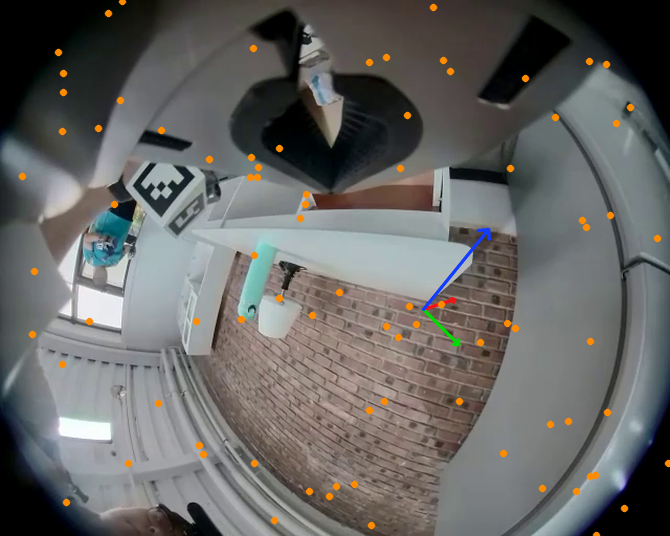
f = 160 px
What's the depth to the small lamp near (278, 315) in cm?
65.2 centimetres.
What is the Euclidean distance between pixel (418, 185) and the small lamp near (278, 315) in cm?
67.8 centimetres.
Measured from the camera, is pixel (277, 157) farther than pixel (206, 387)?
No.
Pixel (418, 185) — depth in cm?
31.0 centimetres.
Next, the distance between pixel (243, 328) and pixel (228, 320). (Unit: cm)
30.4 centimetres.
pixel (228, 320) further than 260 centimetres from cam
No.
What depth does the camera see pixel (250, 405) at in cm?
94.9 centimetres.
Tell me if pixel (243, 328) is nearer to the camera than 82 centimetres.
No.
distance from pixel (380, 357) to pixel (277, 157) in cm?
79.2 centimetres.
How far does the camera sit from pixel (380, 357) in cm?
65.7 centimetres.
